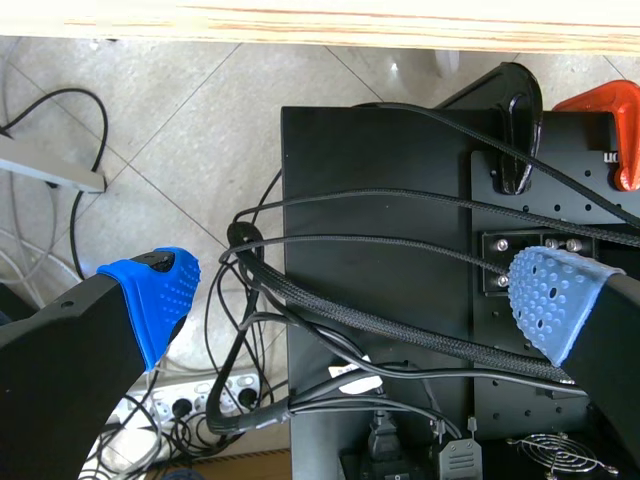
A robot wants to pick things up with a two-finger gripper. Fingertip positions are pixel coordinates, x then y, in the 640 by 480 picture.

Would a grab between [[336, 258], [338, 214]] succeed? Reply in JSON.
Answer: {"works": true}

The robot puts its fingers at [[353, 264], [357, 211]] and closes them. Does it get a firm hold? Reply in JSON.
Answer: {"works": true}

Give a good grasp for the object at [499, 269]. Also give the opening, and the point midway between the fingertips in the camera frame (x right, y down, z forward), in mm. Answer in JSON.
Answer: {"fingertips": [[393, 258], [399, 223]], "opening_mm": 22, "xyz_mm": [47, -5, 249]}

